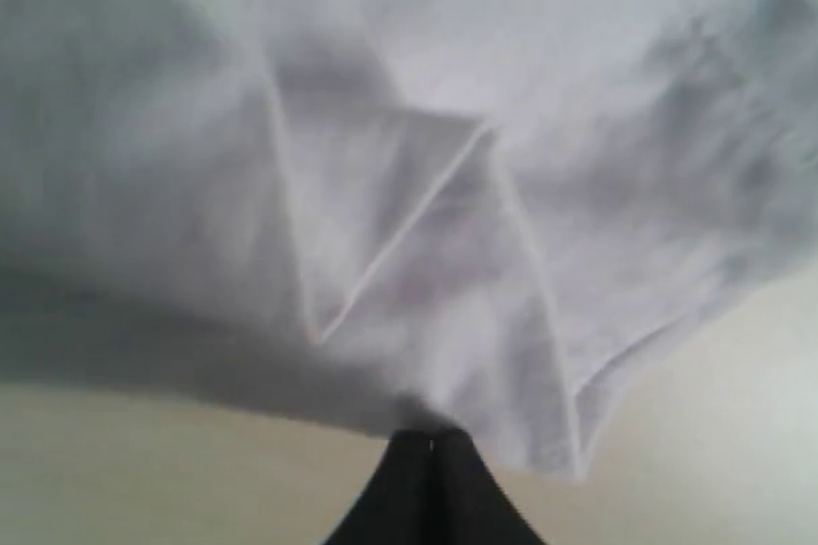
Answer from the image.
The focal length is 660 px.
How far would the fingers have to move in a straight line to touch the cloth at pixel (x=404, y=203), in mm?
48 mm
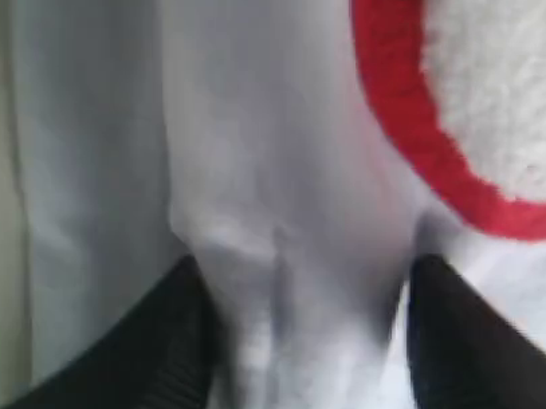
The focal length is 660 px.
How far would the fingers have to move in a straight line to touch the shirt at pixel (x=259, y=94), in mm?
40 mm
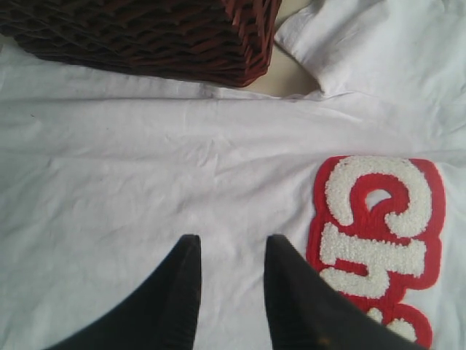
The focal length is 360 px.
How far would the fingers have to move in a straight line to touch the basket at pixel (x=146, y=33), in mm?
192 mm
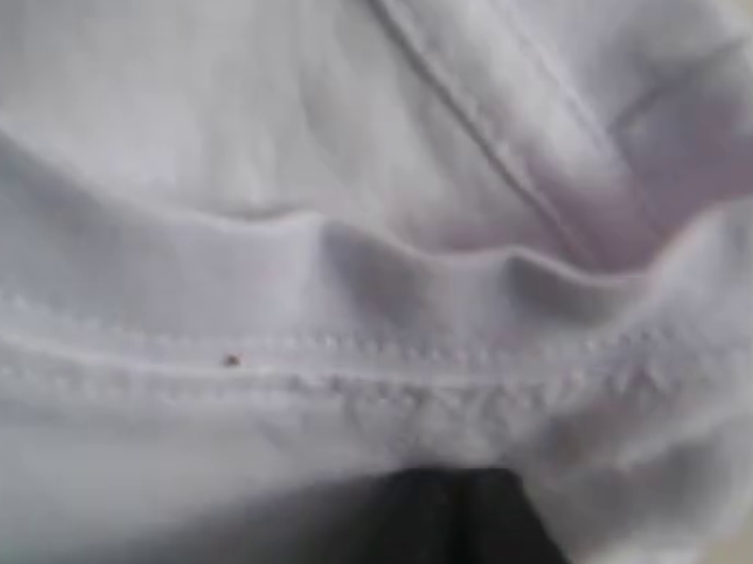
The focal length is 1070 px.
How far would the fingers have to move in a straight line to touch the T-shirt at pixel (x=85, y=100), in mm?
61 mm
